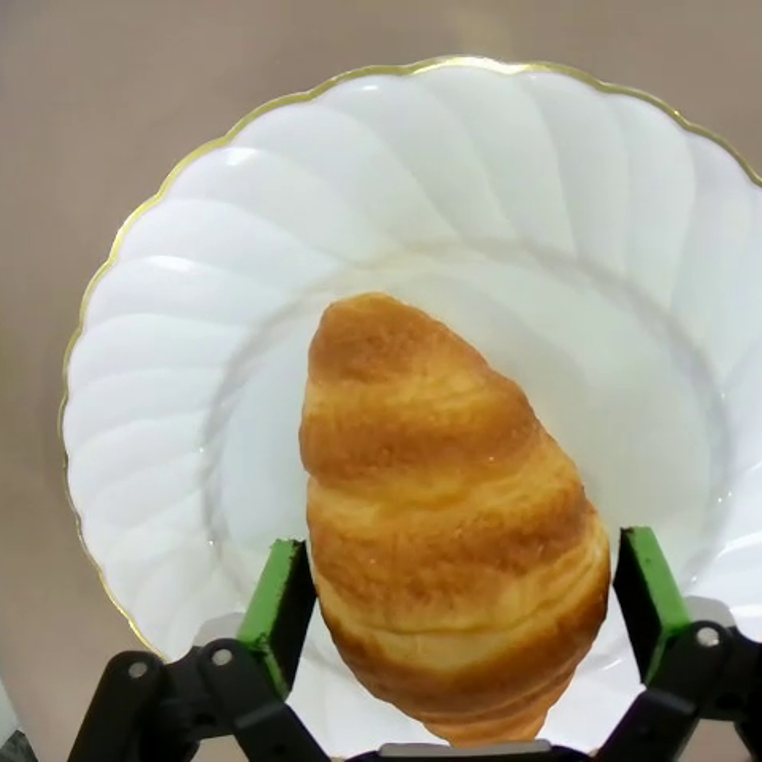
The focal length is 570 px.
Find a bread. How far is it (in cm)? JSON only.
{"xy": [442, 532], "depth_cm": 10.7}
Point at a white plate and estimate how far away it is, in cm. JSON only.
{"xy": [719, 286], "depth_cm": 11.9}
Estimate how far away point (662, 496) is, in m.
0.144
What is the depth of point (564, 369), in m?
0.130
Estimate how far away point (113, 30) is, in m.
0.107
